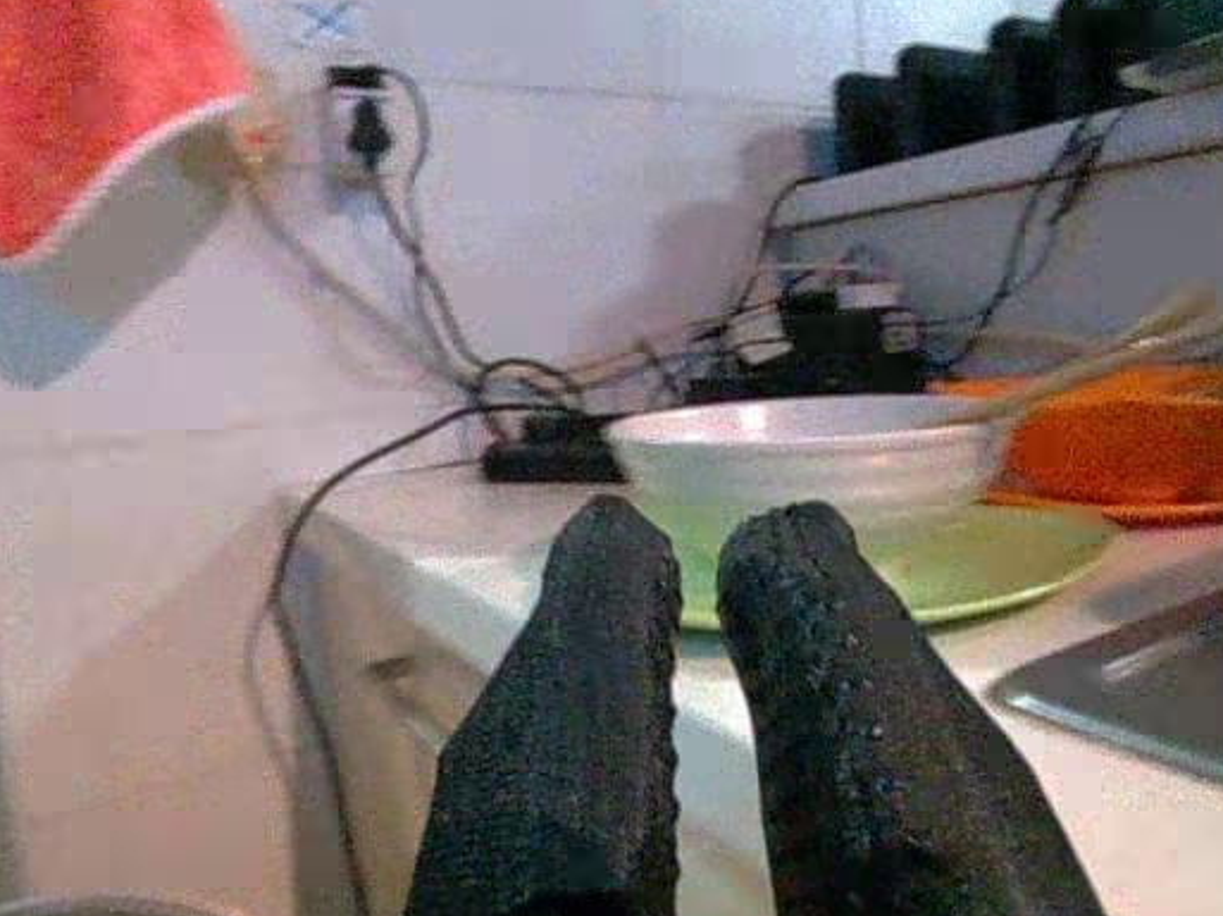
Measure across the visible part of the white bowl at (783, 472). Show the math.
Physical size ≈ 13.3 cm
Endpoints: (632, 481), (1001, 460)
Size in the image = √((1001 − 632)² + (481 − 460)²) = 370 px
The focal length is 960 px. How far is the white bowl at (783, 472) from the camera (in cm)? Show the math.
Distance = focal length × physical size ÷ size in the image = 960 × 13.3 ÷ 370 = 34.5 cm
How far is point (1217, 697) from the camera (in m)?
0.26
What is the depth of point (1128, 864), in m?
0.19
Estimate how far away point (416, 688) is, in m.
0.53
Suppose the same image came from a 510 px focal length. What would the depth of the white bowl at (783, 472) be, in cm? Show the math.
Distance = focal length × physical size ÷ size in the image = 510 × 13.3 ÷ 370 = 18.3 cm
